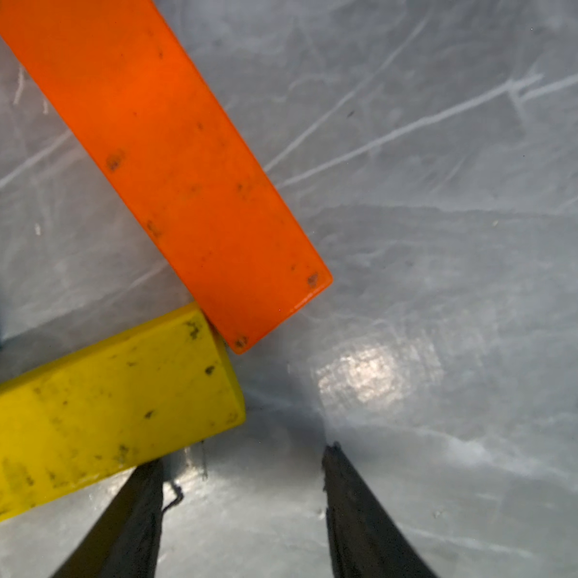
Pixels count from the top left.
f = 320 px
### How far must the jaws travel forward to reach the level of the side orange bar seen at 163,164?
It's 1.3 centimeters.

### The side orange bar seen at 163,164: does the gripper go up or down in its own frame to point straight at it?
Shift up.

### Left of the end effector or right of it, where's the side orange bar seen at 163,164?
Confirmed: left.

